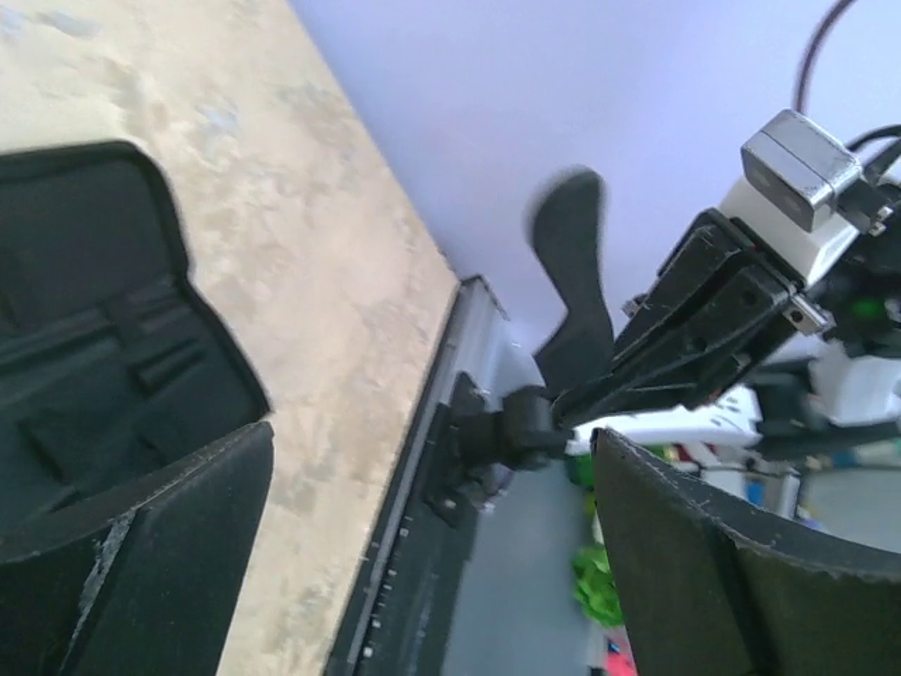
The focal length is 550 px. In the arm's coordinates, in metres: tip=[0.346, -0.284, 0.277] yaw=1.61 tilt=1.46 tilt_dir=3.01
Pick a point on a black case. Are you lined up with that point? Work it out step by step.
Black case: at (135, 444)
Spot straight below the gripper: left of the picture
Offset right in the picture ≈ 0.047 m
Offset up in the picture ≈ 0.060 m
Picture right, in the arm's axes = (cos(yaw), sin(yaw)) = (cos(1.61), sin(1.61)) = (-0.039, 0.999)
Picture up, in the arm's axes = (-sin(yaw), cos(yaw)) = (-0.999, -0.039)
Move = offset right * picture right + offset up * picture up = 0.047 * (-0.039, 0.999) + 0.060 * (-0.999, -0.039) = (-0.062, 0.045) m
New position = tip + move = (0.346, -0.284) + (-0.062, 0.045) = (0.284, -0.239) m
Distance to move = sqrt((-0.062)^2 + 0.045^2) = 0.077 m
Lined up (within 0.02 m)? 0.077 >= 0.02, so no
